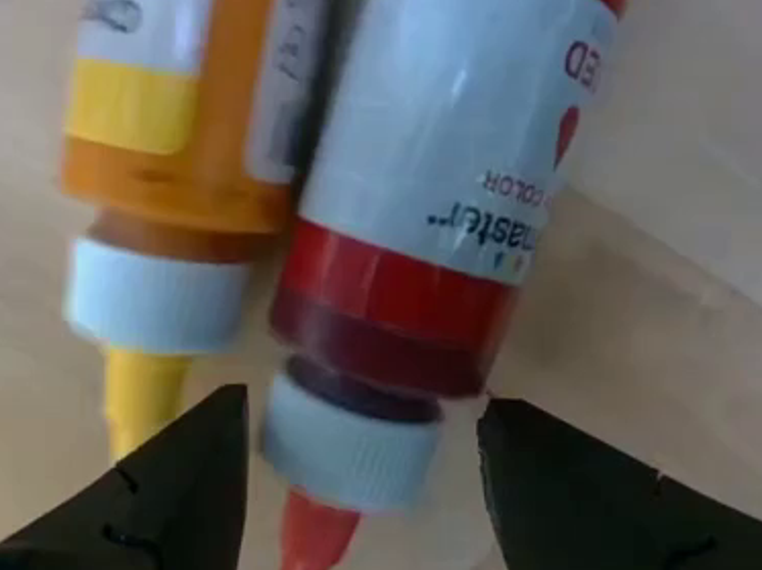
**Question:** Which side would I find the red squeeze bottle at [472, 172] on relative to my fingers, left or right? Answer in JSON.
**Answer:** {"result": "right"}

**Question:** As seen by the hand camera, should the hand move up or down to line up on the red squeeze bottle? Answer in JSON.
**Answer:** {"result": "up"}

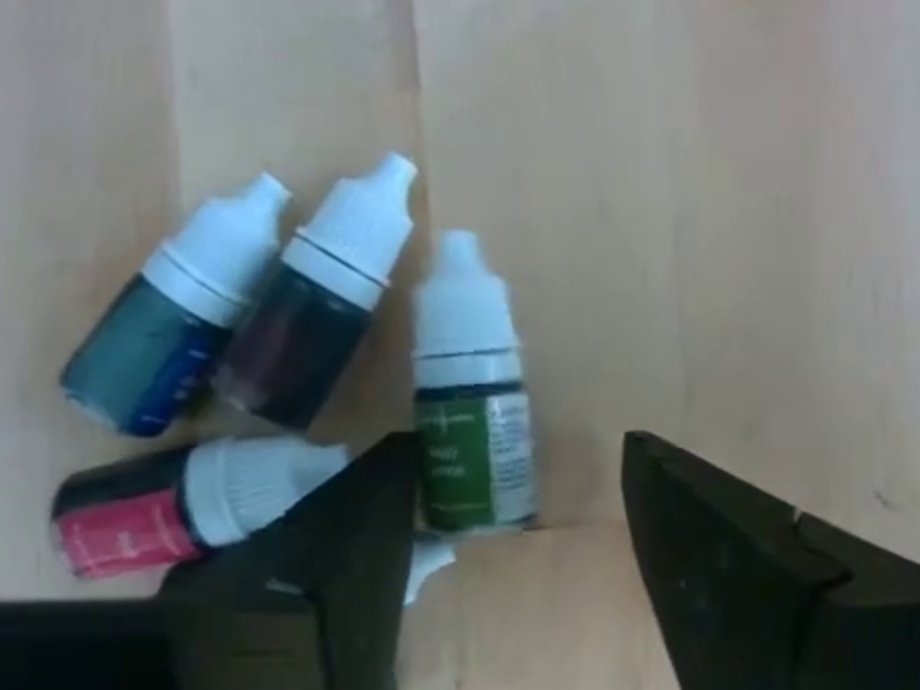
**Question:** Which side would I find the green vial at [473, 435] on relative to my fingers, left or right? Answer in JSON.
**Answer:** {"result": "left"}

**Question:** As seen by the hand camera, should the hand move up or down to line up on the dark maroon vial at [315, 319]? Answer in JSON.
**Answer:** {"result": "up"}

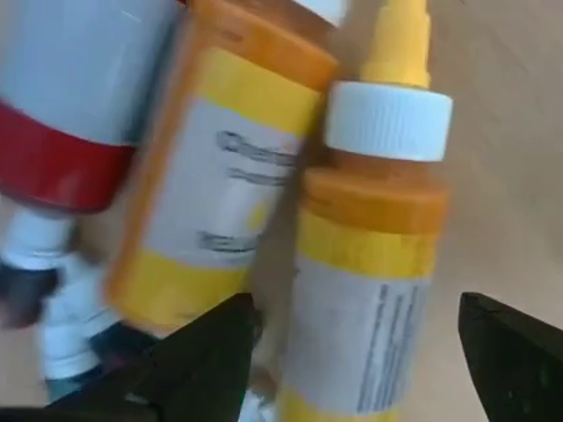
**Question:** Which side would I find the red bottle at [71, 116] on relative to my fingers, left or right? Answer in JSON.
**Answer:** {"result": "left"}

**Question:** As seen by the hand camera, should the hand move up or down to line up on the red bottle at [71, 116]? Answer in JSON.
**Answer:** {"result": "up"}

